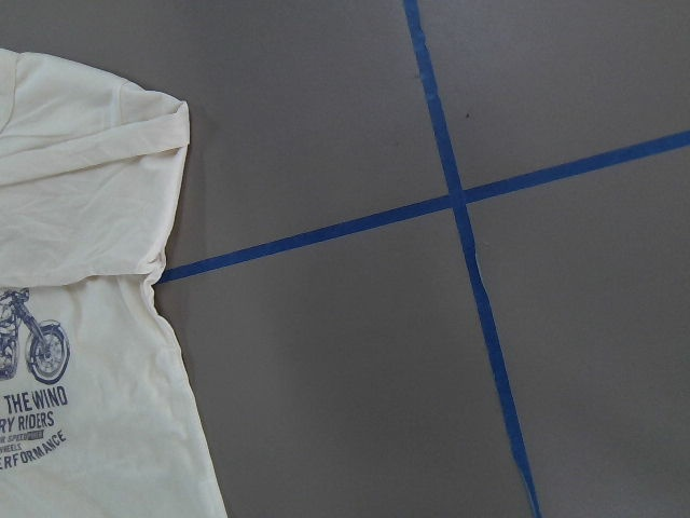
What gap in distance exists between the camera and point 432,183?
0.370 metres

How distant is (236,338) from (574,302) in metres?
0.257

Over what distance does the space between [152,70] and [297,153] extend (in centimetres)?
14.6

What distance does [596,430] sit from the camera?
0.350 m

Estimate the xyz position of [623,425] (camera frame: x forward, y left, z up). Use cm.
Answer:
(34.6, -19.3, -11.7)

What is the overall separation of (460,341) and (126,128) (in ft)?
1.026

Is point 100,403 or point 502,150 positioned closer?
point 502,150

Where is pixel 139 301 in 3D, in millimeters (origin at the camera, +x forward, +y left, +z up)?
(408, 169, -36)

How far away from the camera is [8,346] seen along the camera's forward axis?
0.448 m

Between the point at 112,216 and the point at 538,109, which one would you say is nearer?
the point at 538,109

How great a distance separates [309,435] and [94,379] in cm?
19.0

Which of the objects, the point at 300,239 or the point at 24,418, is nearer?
the point at 300,239

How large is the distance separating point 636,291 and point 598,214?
59mm

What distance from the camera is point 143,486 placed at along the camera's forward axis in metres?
0.418

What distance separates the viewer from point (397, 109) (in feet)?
1.230

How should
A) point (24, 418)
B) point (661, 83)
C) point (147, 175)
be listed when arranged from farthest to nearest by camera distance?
point (24, 418) → point (147, 175) → point (661, 83)

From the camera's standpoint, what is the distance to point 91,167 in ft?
1.383

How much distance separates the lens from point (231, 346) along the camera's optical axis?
0.405 metres

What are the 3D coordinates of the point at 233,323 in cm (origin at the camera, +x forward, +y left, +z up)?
(40.4, 9.2, -5.3)

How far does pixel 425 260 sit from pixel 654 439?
19.9 centimetres

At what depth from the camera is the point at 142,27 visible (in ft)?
1.368

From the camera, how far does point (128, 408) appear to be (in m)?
0.418

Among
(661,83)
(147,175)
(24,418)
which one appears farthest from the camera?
(24,418)
